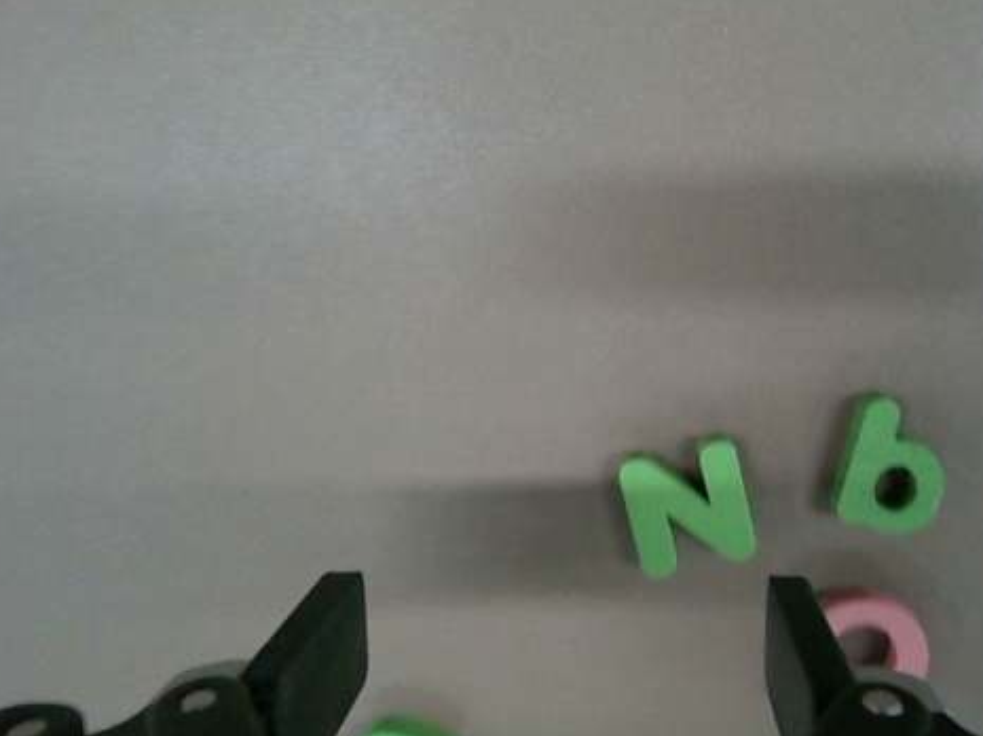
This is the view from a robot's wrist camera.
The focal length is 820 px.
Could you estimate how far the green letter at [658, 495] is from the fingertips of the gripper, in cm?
Around 5.1cm.
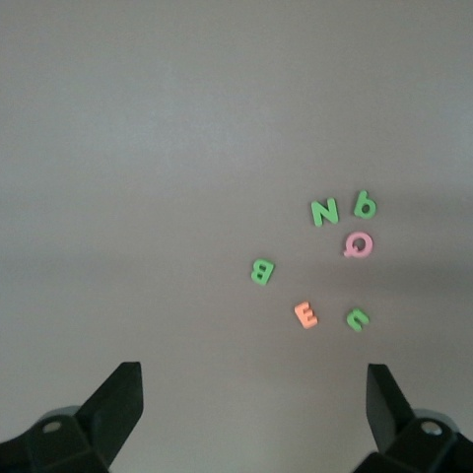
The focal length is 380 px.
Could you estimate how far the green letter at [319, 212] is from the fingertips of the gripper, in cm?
Around 34.0cm.
